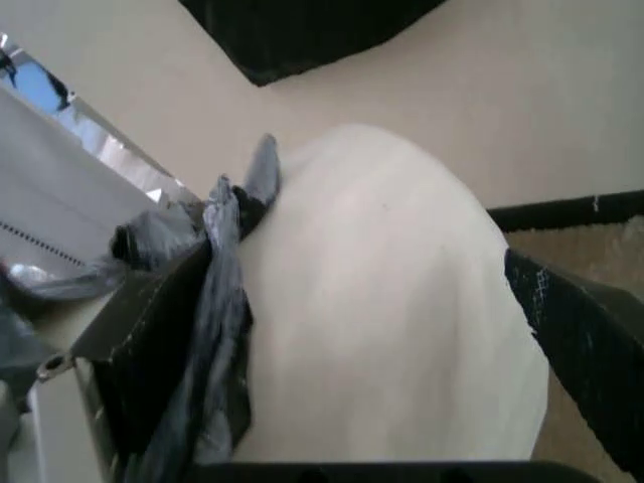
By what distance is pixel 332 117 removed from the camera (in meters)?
0.506

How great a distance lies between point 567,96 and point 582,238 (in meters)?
0.232

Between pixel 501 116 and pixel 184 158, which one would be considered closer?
pixel 501 116

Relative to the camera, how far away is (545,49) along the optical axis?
34.5cm

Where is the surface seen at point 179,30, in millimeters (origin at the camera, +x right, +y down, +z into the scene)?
(-195, -221, 455)

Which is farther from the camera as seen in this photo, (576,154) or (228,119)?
(228,119)

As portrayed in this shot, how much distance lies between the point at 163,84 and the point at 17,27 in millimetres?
245

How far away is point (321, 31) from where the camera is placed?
0.343 metres

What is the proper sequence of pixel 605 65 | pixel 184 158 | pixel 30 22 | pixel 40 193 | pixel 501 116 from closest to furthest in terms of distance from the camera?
pixel 605 65
pixel 501 116
pixel 30 22
pixel 184 158
pixel 40 193

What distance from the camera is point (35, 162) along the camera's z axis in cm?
104.2

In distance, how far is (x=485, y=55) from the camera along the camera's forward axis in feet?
1.207

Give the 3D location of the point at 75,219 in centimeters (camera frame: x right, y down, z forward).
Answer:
(-83.6, -5.7, 111.7)

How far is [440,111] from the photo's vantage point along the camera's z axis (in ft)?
1.456

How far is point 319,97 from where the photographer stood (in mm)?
481

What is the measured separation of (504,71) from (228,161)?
1.640 ft

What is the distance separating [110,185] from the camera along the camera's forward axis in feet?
3.972

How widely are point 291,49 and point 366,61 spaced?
0.100 m

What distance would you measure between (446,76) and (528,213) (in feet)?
0.884

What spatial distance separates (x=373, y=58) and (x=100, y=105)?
1.815 ft

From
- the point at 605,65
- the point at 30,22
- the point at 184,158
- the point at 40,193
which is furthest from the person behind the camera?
the point at 40,193

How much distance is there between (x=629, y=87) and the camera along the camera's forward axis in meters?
0.350

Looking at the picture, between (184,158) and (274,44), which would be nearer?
(274,44)

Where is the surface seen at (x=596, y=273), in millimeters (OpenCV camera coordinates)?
(424, 36, 494)
